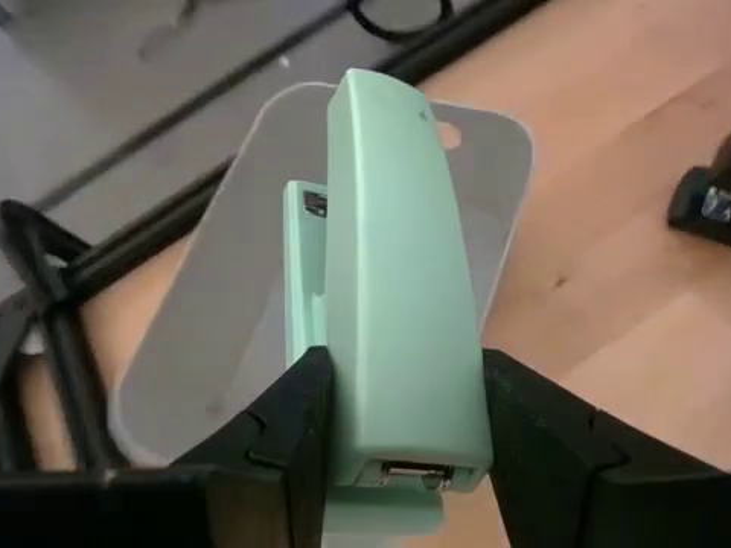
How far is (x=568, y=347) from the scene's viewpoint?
254 millimetres

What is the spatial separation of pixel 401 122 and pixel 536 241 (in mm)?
178

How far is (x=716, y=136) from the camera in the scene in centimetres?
28.0

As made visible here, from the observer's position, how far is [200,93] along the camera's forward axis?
165.1 centimetres

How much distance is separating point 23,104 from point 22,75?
159 mm

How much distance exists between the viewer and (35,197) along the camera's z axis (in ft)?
5.37

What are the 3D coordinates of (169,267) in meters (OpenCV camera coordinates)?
(-0.132, -0.005, 0.330)

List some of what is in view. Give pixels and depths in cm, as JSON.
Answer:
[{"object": "mint-green stapler", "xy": [389, 274], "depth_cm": 9.9}]

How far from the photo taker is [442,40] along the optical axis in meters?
0.33

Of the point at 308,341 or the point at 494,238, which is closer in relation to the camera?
the point at 308,341

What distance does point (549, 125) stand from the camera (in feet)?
1.00

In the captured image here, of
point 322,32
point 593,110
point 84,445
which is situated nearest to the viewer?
point 84,445

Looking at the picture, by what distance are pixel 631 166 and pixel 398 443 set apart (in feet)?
0.87

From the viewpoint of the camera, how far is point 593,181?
0.29 metres

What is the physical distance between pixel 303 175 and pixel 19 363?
22.1cm

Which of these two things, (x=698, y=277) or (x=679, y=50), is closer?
(x=698, y=277)

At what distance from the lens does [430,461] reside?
86 mm

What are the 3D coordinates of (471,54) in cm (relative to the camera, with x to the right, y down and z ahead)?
(7.2, -15.1, 34.0)
